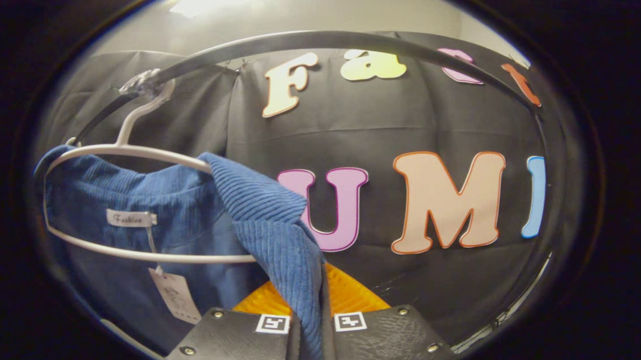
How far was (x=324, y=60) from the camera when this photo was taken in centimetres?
59.7

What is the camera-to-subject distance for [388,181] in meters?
0.458

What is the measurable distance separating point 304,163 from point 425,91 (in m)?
0.483

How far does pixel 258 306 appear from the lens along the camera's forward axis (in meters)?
0.070

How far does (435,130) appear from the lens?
41.5 cm

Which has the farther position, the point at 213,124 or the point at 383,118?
the point at 213,124

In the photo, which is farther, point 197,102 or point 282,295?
point 197,102

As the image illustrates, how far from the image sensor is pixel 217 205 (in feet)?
0.474

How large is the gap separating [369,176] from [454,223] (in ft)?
0.934

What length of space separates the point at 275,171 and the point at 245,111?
0.401m

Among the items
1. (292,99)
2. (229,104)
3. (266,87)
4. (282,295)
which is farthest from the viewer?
(229,104)

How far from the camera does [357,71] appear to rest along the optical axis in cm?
53.3

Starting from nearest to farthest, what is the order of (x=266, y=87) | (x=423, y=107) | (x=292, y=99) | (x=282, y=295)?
(x=282, y=295), (x=423, y=107), (x=292, y=99), (x=266, y=87)

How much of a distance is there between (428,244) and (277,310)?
0.463 m

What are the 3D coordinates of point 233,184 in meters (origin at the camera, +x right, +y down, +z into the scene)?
(-0.060, 0.003, 0.116)

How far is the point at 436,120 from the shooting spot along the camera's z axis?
415 millimetres

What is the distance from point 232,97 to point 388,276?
1.148 meters

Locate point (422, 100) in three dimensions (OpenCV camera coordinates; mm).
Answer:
(312, -278, 435)

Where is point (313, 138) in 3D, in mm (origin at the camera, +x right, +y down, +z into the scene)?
(-22, -154, 571)

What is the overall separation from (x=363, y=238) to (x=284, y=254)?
42.0 cm

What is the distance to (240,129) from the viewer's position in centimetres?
73.5

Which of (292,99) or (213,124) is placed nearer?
(292,99)

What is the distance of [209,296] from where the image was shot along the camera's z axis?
0.357ft
